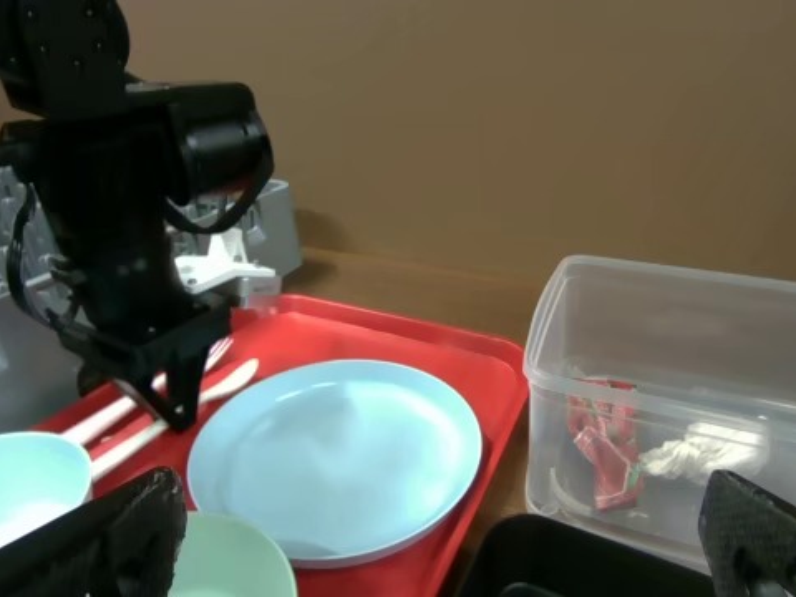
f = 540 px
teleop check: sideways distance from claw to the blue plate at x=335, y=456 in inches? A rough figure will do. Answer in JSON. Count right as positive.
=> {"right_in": -3}
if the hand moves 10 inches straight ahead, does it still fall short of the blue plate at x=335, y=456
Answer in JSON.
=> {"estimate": false}
